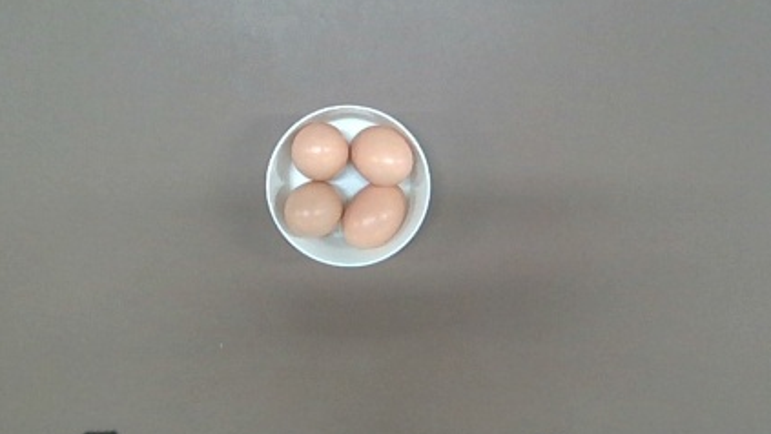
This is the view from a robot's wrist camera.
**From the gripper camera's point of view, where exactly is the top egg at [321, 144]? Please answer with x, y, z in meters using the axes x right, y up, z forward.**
(-0.042, 0.038, 0.504)

